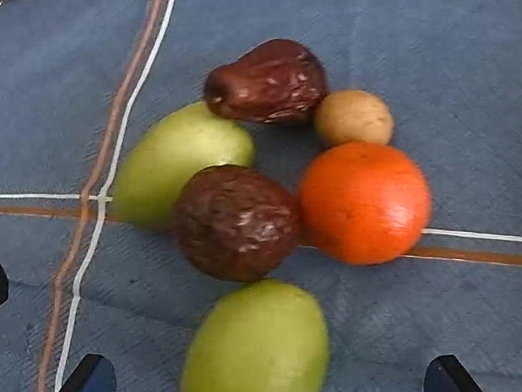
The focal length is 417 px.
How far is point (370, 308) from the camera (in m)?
0.130
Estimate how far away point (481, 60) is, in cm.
14.3
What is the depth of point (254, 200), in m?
0.103
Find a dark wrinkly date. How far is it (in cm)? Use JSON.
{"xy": [237, 222], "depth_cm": 10.2}
